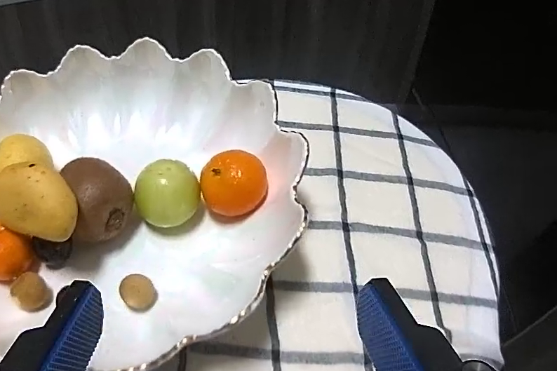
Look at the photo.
### What does the green fruit seen at column 165, row 195 measure across in centimeters? No need to be exact.
5 centimetres.

### The green fruit seen at column 165, row 195 and the kiwi seen at column 103, row 195: distance in centimeters? No need to be exact.
4 centimetres.

